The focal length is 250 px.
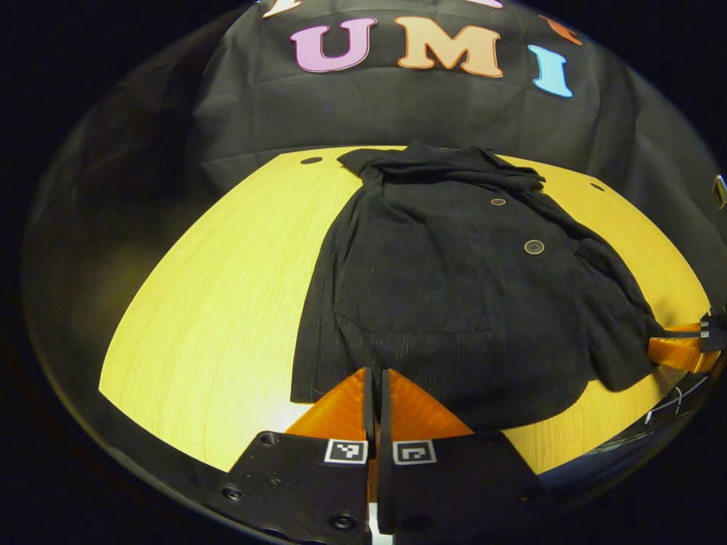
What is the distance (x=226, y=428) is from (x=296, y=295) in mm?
137

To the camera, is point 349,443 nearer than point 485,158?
Yes

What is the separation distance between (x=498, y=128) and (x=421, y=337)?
81.6 centimetres

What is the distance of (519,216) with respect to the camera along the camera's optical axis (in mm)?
251

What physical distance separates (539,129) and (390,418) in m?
0.96

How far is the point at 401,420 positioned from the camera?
0.08m

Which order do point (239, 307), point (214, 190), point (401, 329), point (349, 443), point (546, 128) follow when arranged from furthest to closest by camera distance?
point (214, 190), point (546, 128), point (239, 307), point (401, 329), point (349, 443)

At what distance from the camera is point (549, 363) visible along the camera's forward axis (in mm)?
121

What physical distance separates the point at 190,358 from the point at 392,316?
175mm

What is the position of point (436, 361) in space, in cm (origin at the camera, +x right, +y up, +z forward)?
(4.7, -6.7, 14.3)

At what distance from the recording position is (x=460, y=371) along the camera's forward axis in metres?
0.13

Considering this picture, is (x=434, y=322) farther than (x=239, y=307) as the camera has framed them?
No

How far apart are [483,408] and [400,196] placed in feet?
0.94

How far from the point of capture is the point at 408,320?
0.552ft

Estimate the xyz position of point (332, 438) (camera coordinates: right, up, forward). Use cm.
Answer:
(-1.4, -7.3, 7.2)

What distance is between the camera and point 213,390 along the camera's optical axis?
0.13m

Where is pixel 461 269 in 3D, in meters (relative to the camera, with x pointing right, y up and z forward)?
(0.085, 0.004, 0.196)

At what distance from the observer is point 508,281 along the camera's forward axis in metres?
0.18

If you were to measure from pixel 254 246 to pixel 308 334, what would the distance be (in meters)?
0.14

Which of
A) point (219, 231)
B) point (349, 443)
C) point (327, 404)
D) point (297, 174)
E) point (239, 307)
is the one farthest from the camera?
point (297, 174)

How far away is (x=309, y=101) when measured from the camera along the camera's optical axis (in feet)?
1.94

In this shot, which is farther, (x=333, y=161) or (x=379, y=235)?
(x=333, y=161)

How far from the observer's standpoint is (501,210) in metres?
0.26
